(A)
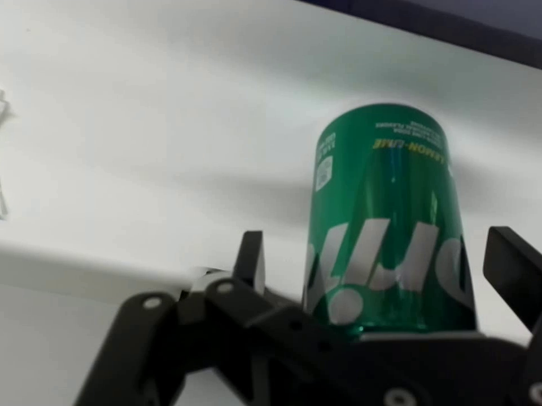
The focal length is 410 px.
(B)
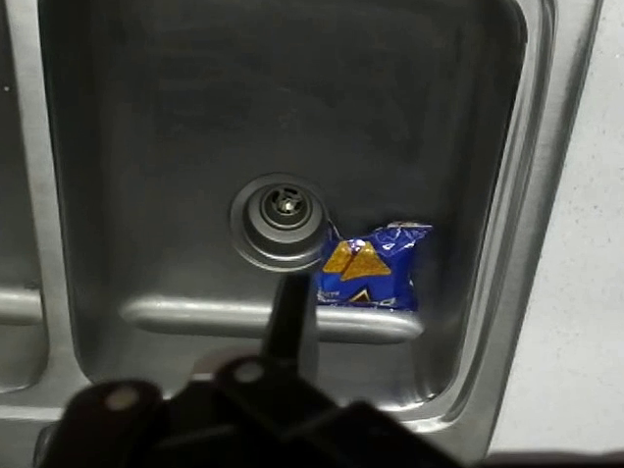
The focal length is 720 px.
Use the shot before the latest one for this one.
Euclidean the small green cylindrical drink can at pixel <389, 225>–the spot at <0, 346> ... 35.0 centimeters.
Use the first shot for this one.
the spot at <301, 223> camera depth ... 24.4 centimeters.
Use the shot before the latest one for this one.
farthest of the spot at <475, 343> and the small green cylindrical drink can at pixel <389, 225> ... The small green cylindrical drink can at pixel <389, 225>.
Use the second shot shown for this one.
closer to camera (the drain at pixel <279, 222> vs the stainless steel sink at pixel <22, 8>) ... The stainless steel sink.
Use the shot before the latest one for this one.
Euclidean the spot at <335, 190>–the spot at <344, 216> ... 1.3 centimeters.
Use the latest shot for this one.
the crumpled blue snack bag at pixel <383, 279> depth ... 71.0 centimeters.
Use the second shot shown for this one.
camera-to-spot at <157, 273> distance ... 77.2 centimeters.
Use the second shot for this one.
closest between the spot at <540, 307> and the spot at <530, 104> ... The spot at <530, 104>.
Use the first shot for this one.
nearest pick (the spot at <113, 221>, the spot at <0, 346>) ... The spot at <113, 221>.
